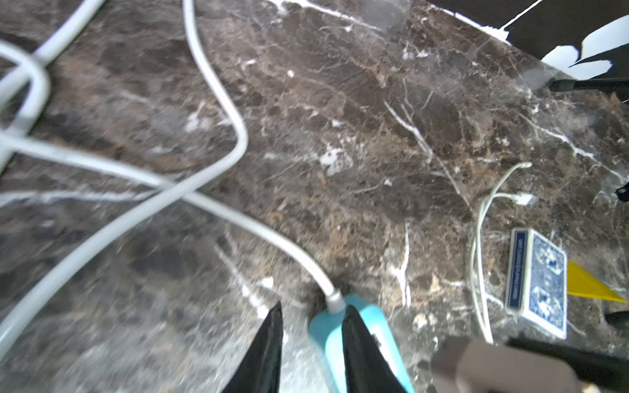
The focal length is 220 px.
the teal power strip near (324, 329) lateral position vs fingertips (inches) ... 0.4 right
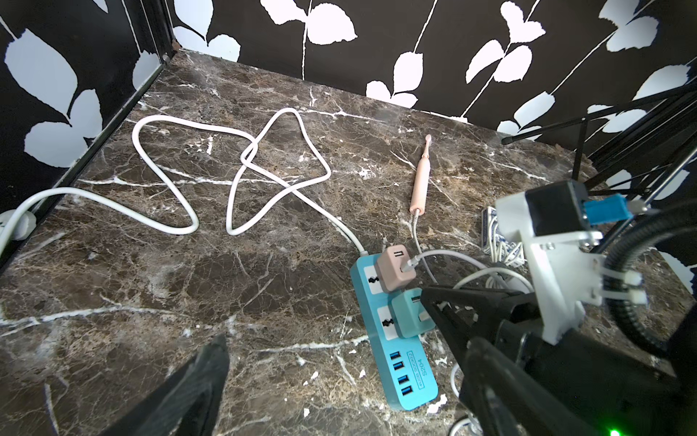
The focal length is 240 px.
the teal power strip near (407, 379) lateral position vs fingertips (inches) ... 2.7 right
